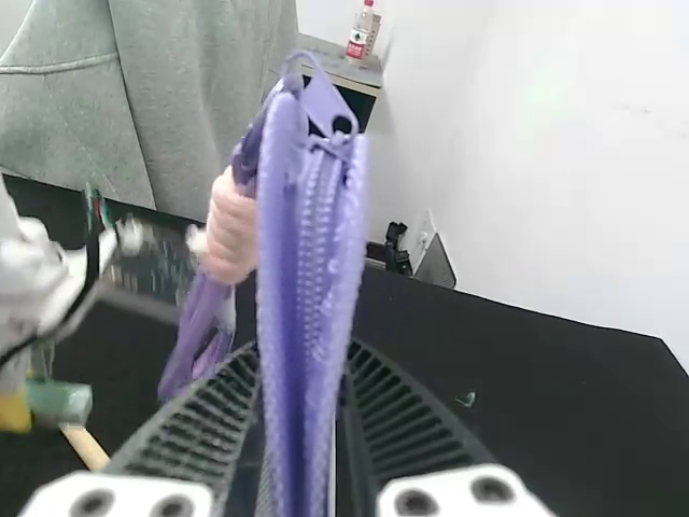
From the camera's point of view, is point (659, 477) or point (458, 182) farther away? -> point (458, 182)
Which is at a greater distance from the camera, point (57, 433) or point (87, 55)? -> point (87, 55)
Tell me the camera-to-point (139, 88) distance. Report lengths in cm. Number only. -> 48.7
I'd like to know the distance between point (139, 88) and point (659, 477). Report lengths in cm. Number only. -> 58.3
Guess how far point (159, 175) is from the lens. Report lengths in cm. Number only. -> 54.0
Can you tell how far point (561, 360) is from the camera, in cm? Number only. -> 48.5
